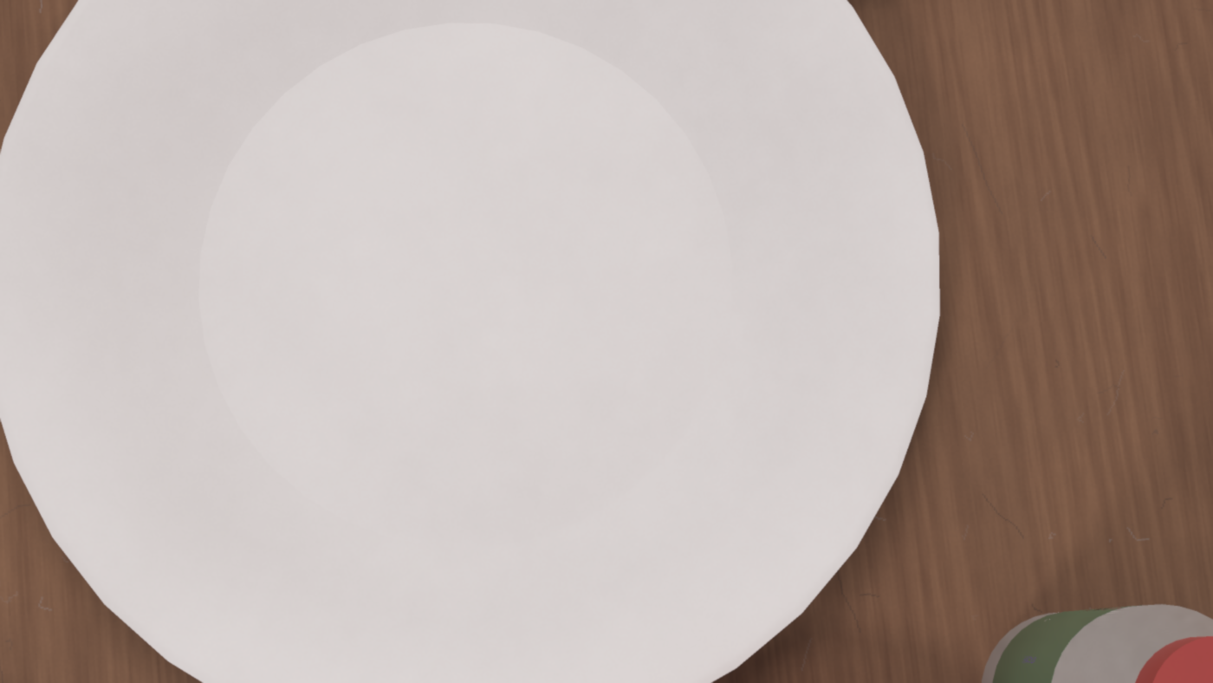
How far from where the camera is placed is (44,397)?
530 mm

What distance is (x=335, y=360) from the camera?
548mm

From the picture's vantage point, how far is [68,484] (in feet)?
1.724

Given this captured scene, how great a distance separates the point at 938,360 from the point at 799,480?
56 millimetres

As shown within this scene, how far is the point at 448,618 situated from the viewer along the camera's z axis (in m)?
0.532

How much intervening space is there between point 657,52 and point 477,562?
0.490 ft

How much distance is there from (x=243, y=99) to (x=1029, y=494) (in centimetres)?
24.2

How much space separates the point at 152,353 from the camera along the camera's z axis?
0.544m

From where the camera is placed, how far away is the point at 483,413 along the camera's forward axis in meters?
0.547

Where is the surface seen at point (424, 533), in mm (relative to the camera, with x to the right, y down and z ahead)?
(-49, 52, 541)

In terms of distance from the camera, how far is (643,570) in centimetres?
53.4

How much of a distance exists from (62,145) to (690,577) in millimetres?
204

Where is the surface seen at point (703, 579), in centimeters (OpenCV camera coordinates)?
(2.6, 6.3, 52.9)

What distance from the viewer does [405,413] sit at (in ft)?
1.793

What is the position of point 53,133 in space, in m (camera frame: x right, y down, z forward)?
(-0.148, -0.056, 0.540)

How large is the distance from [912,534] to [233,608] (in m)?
0.183

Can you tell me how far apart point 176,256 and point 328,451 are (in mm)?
68

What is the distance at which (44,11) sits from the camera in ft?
1.858
